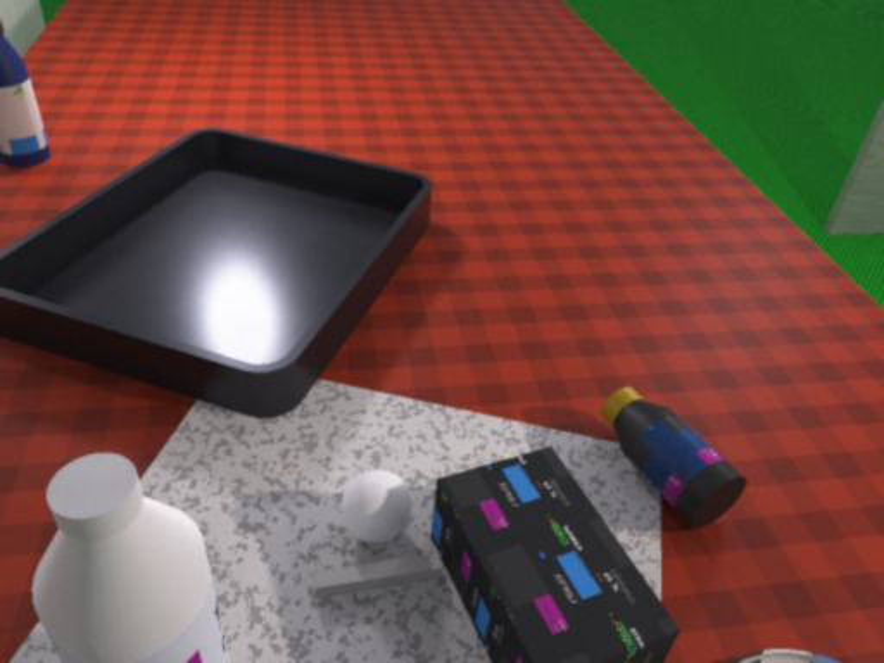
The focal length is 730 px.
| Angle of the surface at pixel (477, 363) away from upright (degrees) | 90 |
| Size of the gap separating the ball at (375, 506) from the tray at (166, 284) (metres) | 0.098 |
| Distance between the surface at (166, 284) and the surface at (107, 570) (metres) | 0.399 |
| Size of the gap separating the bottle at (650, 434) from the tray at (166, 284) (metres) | 0.210 |
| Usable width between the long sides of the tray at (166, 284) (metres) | 0.259 |
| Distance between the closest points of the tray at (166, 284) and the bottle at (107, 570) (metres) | 0.166 |
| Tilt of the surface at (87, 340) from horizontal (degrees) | 90 |
